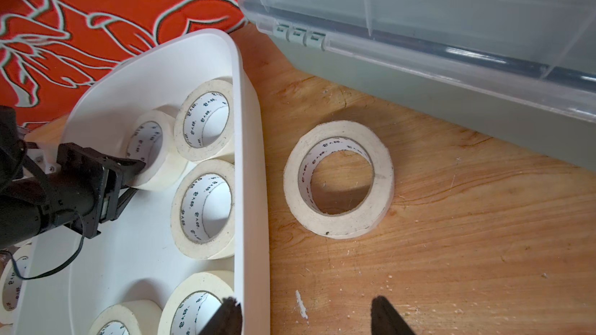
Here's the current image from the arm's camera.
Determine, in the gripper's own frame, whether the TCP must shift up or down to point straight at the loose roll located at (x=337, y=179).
down

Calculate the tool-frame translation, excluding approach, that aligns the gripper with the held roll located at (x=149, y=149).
0.251 meters left and 0.055 meters down

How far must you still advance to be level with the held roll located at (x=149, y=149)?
0.298 meters

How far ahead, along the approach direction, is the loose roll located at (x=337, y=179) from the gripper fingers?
0.194 meters

